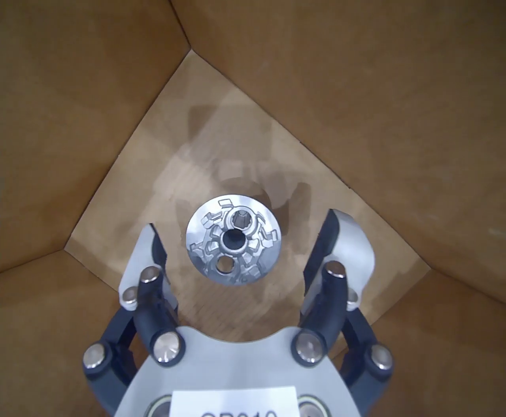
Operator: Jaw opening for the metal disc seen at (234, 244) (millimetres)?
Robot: about 60 millimetres
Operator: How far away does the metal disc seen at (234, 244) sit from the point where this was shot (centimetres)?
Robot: about 12.0 centimetres
